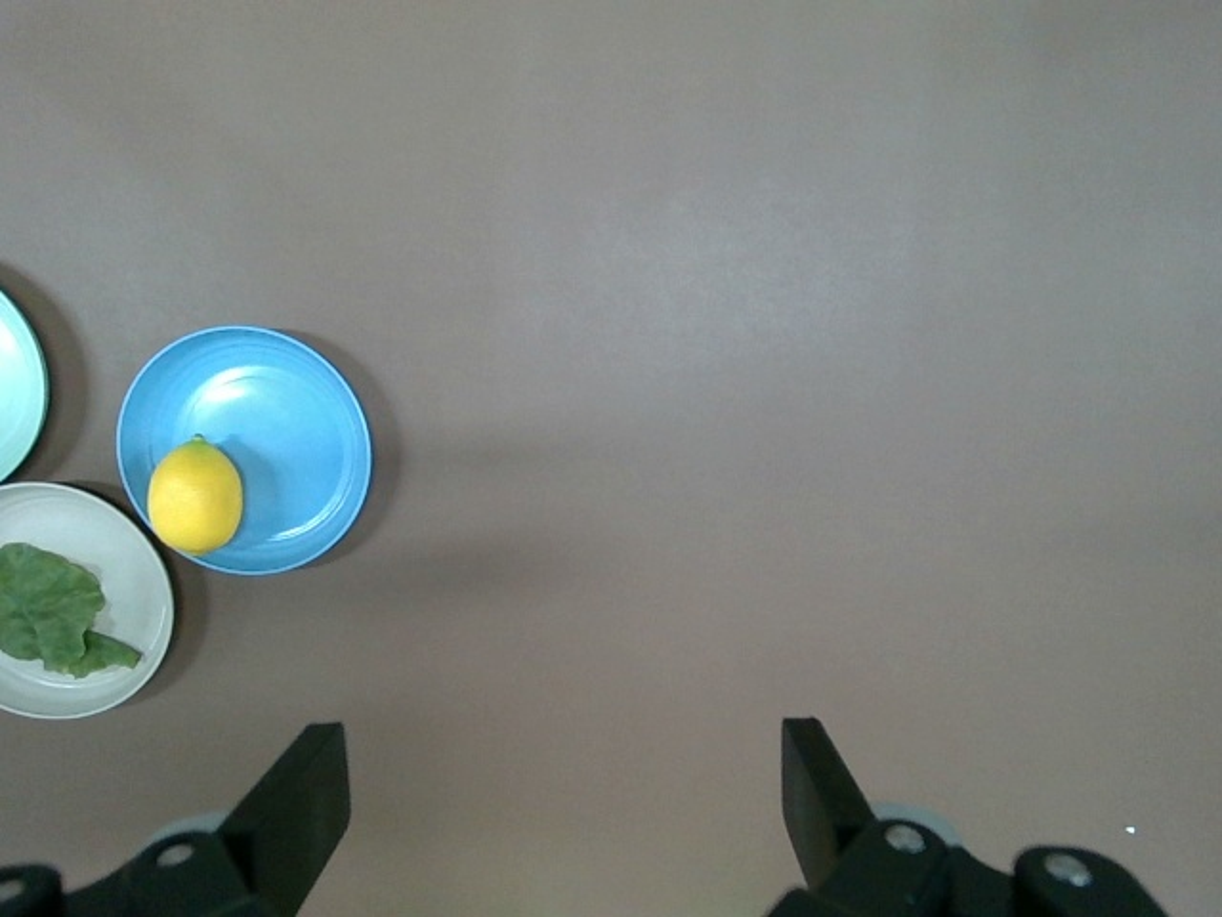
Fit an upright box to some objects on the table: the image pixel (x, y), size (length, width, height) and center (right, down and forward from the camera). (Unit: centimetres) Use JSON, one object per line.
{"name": "blue plate", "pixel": [296, 436], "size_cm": [19.9, 18.7, 2.4], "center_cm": [-29.3, -0.8, 60.2]}

